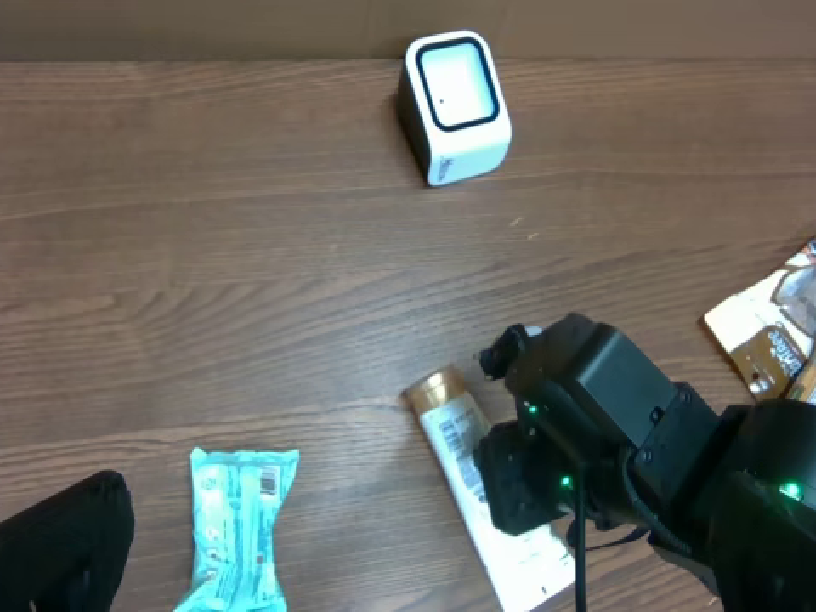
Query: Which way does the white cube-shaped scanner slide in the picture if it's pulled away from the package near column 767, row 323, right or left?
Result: left
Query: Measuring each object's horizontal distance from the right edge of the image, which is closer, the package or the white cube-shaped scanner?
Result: the package
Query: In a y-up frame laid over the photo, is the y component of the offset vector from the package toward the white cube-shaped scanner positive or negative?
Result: positive
